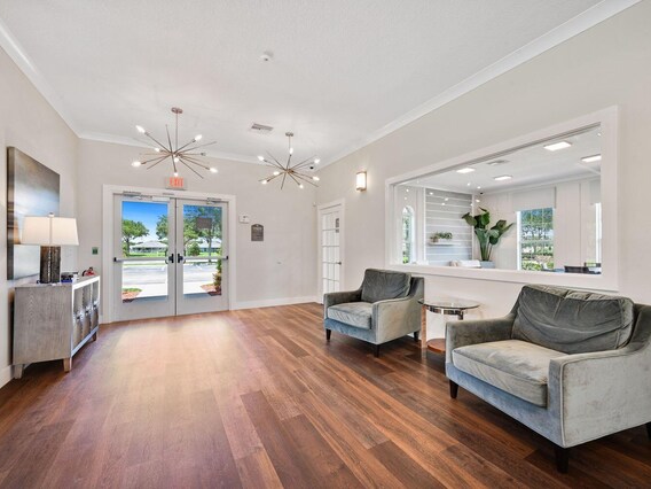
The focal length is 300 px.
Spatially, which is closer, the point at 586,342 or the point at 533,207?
the point at 586,342

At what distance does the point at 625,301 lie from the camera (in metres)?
1.87

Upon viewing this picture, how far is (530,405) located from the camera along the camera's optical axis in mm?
1717

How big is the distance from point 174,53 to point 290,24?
1141 millimetres

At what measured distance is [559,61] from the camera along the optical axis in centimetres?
244

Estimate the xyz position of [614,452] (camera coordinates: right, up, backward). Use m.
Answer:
(1.70, -1.22, -1.72)

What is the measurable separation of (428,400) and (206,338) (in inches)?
113

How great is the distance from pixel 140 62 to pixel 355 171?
3208 millimetres

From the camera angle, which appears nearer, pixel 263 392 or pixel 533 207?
pixel 263 392

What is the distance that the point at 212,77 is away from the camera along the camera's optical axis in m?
3.11

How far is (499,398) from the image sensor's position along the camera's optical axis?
1.91 metres

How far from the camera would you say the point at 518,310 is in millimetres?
2480

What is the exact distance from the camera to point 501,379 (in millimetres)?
1869

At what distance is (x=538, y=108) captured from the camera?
2589 mm

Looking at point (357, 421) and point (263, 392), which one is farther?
point (263, 392)

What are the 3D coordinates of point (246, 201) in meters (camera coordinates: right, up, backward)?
(-1.51, 0.83, -5.79)

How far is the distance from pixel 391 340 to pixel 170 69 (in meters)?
3.72

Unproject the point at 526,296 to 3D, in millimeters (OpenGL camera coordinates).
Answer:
(1667, -431, -2446)

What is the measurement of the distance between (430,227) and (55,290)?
17.1ft

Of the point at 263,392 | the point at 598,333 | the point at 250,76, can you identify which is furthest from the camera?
the point at 250,76

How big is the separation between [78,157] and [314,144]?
3635 mm

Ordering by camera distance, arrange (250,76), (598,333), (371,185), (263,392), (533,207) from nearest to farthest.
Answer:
(598,333) → (263,392) → (250,76) → (371,185) → (533,207)

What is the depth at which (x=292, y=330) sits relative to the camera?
14.1ft
